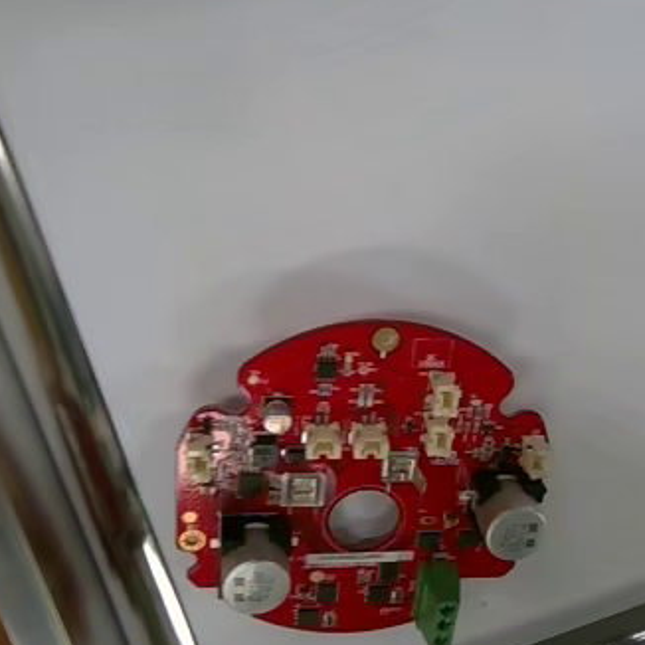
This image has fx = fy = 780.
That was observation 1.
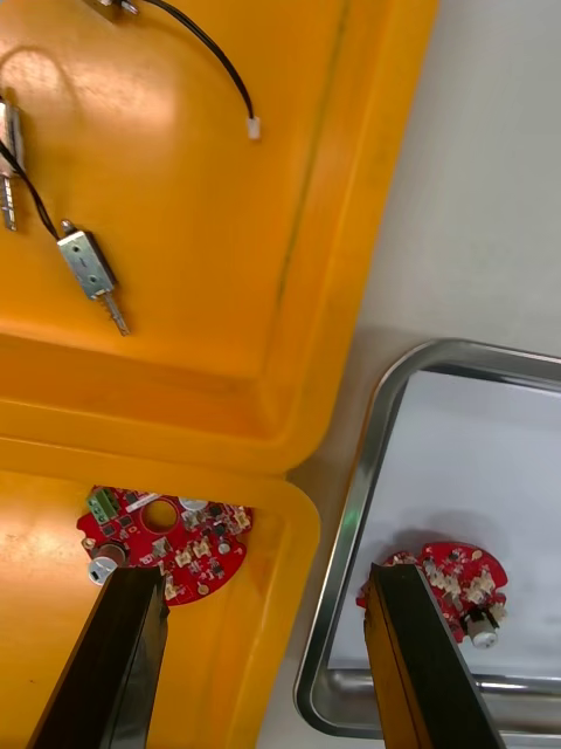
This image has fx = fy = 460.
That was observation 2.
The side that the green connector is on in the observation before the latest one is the right.
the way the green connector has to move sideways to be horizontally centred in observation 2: right.
